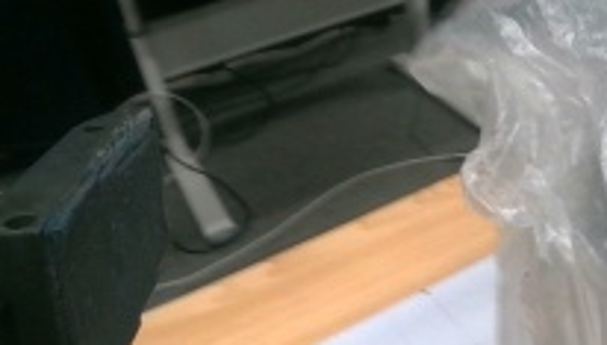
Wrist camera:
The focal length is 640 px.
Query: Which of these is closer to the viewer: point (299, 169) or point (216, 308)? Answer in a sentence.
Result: The nearer to the camera, of point (299, 169) and point (216, 308), is point (216, 308).
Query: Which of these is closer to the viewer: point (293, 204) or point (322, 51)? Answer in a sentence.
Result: The nearer to the camera, of point (293, 204) and point (322, 51), is point (293, 204).
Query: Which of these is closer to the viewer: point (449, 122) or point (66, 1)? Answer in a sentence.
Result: The nearer to the camera, of point (449, 122) and point (66, 1), is point (66, 1).
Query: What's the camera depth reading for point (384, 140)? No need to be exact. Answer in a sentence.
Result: Looking through the camera, point (384, 140) is about 1.7 m away.
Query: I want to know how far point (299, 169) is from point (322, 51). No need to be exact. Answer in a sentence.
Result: Measured point to point, point (299, 169) and point (322, 51) are 0.6 m apart.
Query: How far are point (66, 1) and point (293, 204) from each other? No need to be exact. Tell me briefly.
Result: Straight-line distance, point (66, 1) to point (293, 204): 0.7 m.
